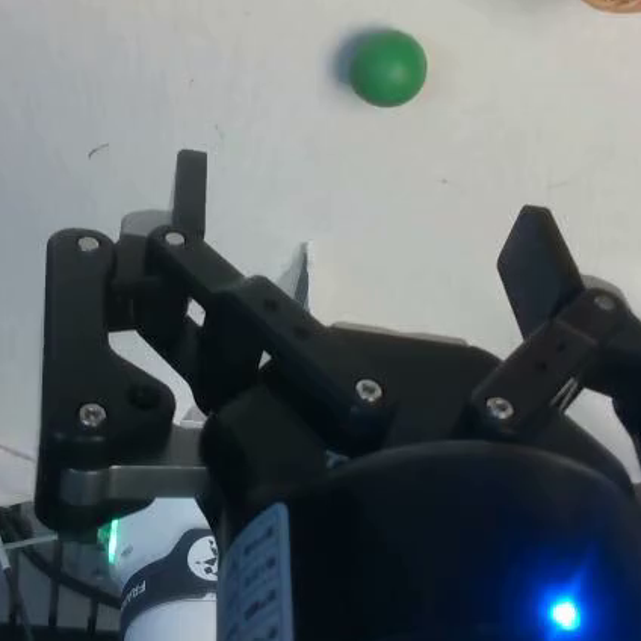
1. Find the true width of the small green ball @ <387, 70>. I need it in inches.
1.6 inches
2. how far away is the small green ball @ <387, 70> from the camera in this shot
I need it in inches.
20.0 inches
